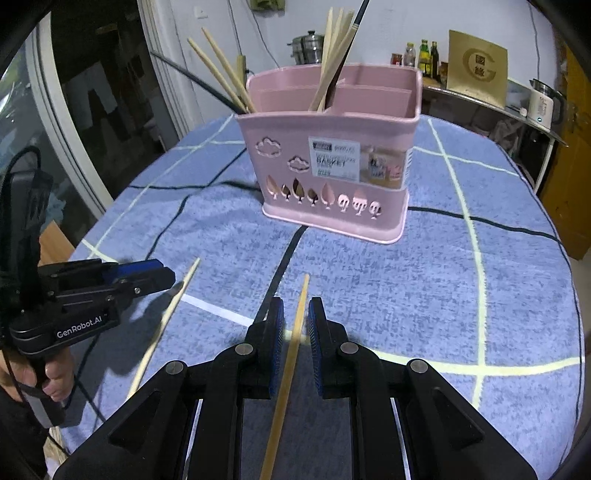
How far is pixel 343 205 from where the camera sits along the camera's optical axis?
18.6 centimetres

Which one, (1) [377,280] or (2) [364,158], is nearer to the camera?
(2) [364,158]

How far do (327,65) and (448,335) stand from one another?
0.710ft

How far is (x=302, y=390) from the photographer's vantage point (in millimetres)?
122

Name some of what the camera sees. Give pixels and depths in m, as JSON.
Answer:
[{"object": "pink utensil basket", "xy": [332, 148], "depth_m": 0.149}]

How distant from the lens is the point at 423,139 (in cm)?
31.5

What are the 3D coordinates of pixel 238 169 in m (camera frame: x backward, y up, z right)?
(-0.316, 0.116, -0.082)

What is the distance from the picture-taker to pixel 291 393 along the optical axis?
4.81 inches

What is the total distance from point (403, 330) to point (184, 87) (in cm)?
128.0

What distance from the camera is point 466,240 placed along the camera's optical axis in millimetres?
170

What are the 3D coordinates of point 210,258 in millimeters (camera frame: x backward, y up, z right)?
(-209, -10, -81)

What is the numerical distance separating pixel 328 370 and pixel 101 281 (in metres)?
0.19

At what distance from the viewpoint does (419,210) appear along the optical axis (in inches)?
8.14

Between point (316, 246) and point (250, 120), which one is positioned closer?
point (250, 120)

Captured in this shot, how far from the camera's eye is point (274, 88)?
0.19 m

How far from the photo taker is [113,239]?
0.27 metres

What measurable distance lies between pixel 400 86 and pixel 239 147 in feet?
0.97

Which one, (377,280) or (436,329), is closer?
(436,329)
